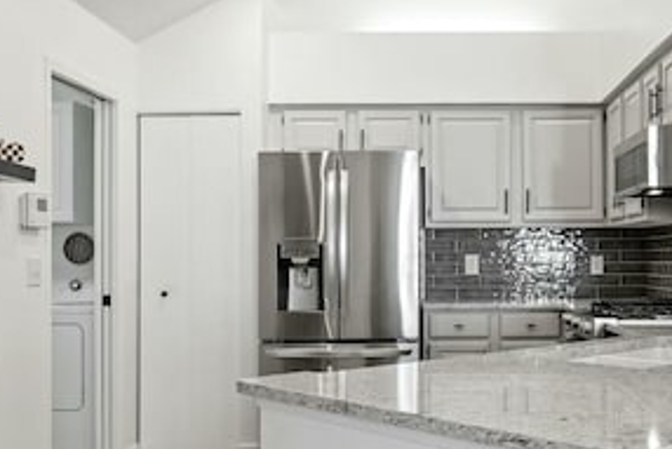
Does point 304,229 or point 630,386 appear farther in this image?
point 304,229

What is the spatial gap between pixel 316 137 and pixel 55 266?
5.51 ft

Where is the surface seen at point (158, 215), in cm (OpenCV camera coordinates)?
(-102, -5, 536)

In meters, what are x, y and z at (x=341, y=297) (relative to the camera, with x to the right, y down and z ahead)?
(0.04, 0.39, 4.82)

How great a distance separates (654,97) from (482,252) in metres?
1.80

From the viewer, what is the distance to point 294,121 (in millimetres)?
5424

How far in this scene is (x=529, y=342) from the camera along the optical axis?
5.05 meters

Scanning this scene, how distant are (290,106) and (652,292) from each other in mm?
2451

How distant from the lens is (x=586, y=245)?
5600 millimetres

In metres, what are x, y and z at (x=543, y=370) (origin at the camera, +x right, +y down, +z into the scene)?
(0.49, 0.34, 2.06)

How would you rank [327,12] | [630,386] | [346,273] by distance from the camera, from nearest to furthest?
1. [630,386]
2. [346,273]
3. [327,12]

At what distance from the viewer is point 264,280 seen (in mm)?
4915

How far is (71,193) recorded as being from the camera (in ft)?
17.8

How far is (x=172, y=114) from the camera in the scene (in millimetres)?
5359

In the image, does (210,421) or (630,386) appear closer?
(630,386)

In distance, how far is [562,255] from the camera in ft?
18.4

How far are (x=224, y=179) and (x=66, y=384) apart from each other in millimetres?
1452

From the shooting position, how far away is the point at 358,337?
479cm

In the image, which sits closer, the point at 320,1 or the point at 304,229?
the point at 304,229

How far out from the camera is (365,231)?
483 centimetres

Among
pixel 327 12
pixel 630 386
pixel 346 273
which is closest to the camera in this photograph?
pixel 630 386

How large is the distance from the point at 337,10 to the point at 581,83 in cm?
163

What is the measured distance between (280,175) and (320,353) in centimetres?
98
